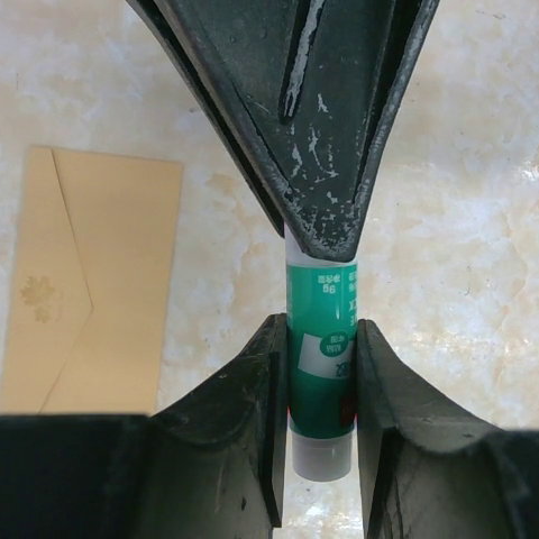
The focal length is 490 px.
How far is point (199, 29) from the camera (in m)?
0.092
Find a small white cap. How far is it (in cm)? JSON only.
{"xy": [321, 455], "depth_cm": 13.3}
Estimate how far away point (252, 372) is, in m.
0.098
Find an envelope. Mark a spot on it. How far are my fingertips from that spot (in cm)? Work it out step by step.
Where the fingertips would meet: at (321, 332), depth ≈ 14.9 cm
Envelope: at (100, 199), depth ≈ 34.6 cm
Ahead = object depth - fingertip depth = 34.6 - 14.9 = 19.7 cm
Right of the fingertips ≈ -15.8 cm
Down from the fingertips ≈ -7.0 cm
Straight-line distance = √(ahead² + right² + down²) = √(19.7² + (-15.8)² + (-7.0)²) = 26.2 cm
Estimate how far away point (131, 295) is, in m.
0.345
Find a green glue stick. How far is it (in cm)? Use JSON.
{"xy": [321, 281], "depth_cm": 12.2}
